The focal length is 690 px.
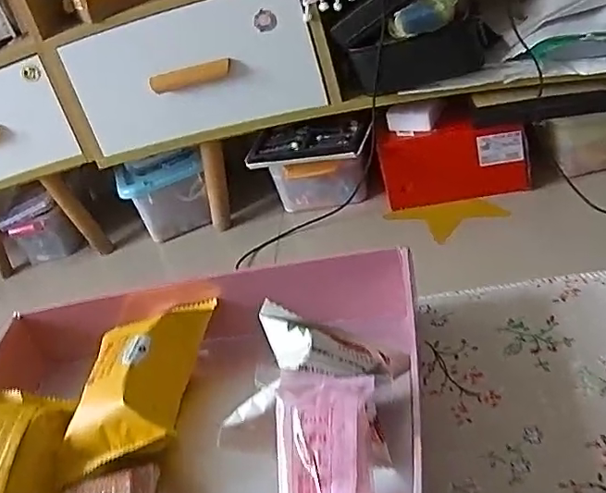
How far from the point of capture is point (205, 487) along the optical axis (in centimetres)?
31.9

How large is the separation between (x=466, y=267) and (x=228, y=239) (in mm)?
409

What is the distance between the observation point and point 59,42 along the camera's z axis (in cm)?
95.1

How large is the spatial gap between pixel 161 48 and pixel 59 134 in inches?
8.91

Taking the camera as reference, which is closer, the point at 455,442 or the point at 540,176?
the point at 455,442

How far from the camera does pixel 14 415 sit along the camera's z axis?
1.077ft

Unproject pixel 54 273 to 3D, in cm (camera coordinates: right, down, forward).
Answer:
(-45.2, 3.7, 120.6)

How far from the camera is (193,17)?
3.045ft

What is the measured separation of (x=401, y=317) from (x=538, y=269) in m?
0.578

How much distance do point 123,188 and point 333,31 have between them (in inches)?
17.39

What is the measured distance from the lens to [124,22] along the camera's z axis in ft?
3.057

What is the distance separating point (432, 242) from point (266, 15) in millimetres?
401

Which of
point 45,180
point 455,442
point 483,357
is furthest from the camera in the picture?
point 45,180

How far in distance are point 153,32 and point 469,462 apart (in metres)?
0.814

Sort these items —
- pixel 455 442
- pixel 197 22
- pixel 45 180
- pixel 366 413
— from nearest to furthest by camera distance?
pixel 366 413 < pixel 455 442 < pixel 197 22 < pixel 45 180

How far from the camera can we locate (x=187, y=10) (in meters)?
0.921

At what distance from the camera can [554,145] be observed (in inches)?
40.26

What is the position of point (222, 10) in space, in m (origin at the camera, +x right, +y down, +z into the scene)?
(-0.107, -0.333, 0.921)

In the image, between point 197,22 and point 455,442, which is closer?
point 455,442

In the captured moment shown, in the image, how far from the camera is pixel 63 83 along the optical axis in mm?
989

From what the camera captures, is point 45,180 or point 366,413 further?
point 45,180

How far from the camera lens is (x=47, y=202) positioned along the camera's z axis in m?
1.168

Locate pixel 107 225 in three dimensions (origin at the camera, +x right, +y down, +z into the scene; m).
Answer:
(-0.355, -0.047, 1.233)
